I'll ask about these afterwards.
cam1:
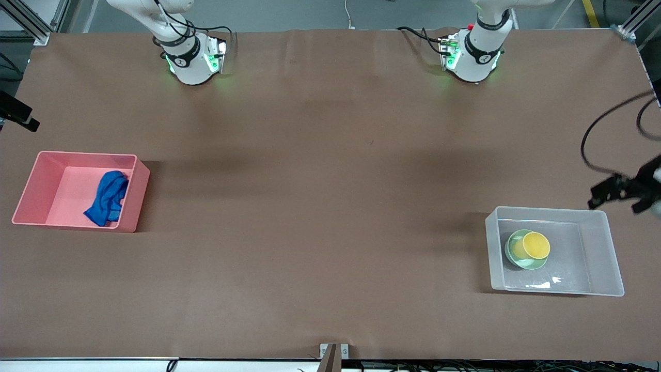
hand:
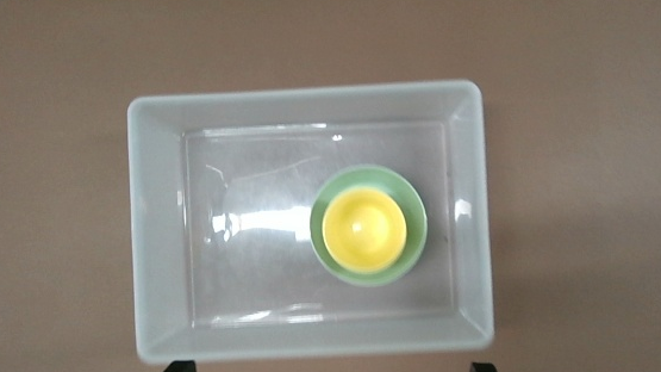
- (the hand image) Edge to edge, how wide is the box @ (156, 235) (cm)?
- That'd be about 31.8 cm.
